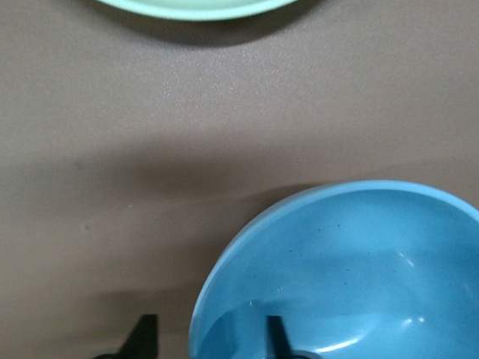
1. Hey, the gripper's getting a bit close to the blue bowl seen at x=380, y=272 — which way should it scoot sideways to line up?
Right.
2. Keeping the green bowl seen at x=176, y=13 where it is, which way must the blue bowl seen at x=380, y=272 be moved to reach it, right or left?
Left.
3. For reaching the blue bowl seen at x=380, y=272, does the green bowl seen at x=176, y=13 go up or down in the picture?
Down.
